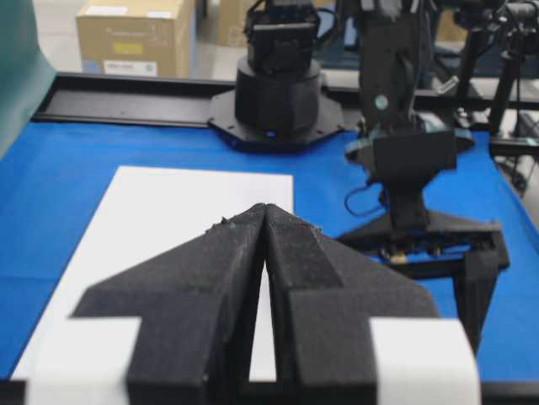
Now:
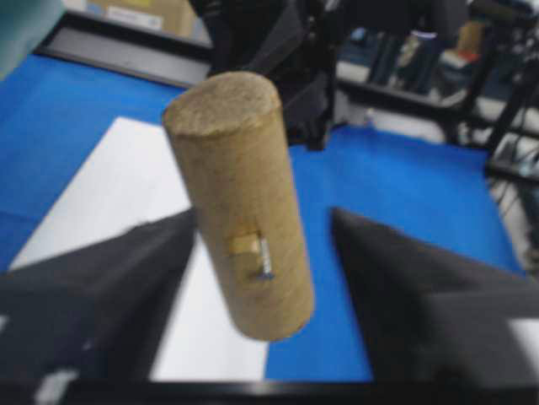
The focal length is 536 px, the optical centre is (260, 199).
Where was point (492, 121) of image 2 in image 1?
[490, 99]
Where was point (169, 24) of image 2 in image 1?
[164, 67]
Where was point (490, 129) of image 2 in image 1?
[489, 108]
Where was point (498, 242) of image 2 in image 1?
[514, 219]
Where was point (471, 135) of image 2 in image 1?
[471, 117]
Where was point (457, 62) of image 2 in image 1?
[453, 48]
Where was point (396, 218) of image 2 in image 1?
hidden
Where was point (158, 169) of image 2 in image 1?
[165, 208]
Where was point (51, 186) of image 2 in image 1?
[65, 244]
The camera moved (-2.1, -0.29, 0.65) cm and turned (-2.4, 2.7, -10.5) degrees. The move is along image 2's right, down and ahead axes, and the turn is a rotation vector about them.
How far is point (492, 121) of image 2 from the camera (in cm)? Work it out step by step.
Match in image 1: (490, 99)
Lens distortion: small
With the camera's turn undone = (490, 99) rotated by (2.4, -2.7, 10.5) degrees = (478, 119)
Disparity in x = 478 - 492 = -14 px
Pixels from centre = 478 - 260 = 218 px
Depth = (focal length · move right - pixels from centre · move ahead) / disparity = (536 · (-2.1) - 218 · 0.65) / (-14) = (-1125.6 - 141.7) / (-14) = -1267.3 / (-14) = 90.5 cm
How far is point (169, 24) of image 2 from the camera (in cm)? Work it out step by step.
Match in image 1: (164, 67)
Lens distortion: small
With the camera's turn undone = (164, 67) rotated by (2.4, -2.7, 10.5) degrees = (165, 24)
Disparity in x = 165 - 169 = -4 px, too small to triangulate
Depth by eye ≈ 257.3 cm
